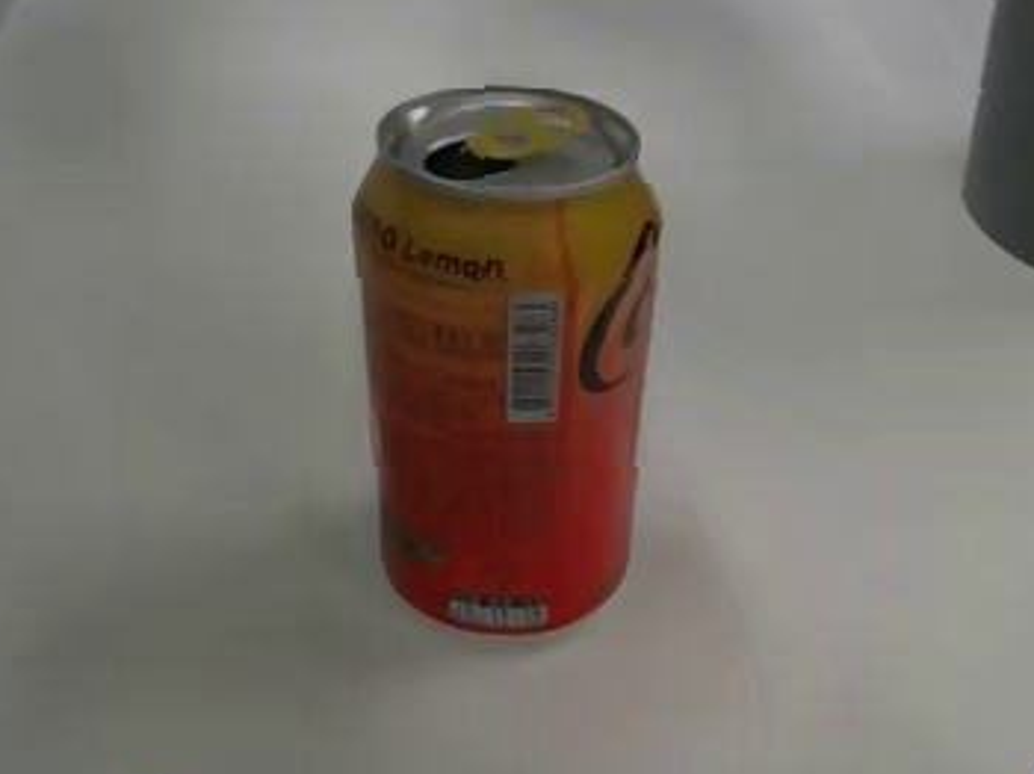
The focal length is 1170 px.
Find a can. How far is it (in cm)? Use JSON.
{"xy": [509, 376], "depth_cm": 24.1}
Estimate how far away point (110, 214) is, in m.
0.45
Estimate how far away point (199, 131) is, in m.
0.51
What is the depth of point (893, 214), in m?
0.51
